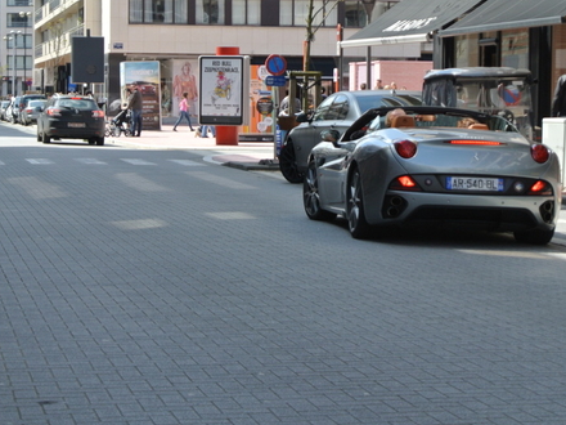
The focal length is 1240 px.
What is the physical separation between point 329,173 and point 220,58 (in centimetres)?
2178

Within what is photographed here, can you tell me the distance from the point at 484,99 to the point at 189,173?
20.5 ft

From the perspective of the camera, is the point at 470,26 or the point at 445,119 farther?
the point at 470,26

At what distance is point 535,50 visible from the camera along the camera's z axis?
2452 cm

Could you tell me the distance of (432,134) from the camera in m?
12.1

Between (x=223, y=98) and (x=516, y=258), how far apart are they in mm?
24581

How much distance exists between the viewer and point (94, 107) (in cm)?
3834

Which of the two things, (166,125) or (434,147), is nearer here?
(434,147)

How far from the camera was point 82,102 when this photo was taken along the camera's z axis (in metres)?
38.4

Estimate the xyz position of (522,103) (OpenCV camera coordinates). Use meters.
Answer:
(3.83, -1.73, 19.89)

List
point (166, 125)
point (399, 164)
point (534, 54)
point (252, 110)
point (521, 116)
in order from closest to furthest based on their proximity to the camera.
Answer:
point (399, 164), point (521, 116), point (534, 54), point (252, 110), point (166, 125)

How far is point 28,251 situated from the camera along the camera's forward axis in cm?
1110

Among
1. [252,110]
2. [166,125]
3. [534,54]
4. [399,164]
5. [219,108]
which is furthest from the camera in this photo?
[166,125]

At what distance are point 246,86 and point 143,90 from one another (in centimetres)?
1915

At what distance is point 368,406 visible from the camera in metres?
5.64

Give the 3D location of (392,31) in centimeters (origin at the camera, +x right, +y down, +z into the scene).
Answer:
(235, -386, 2651)

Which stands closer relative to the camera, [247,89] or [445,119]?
[445,119]

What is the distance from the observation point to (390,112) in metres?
13.1

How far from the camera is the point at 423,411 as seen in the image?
556cm

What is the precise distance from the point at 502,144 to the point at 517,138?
0.48m

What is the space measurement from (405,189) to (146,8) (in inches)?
2323

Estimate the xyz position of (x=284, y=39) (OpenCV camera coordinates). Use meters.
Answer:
(0.11, -9.87, 70.76)

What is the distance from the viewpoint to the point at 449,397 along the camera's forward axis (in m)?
5.83
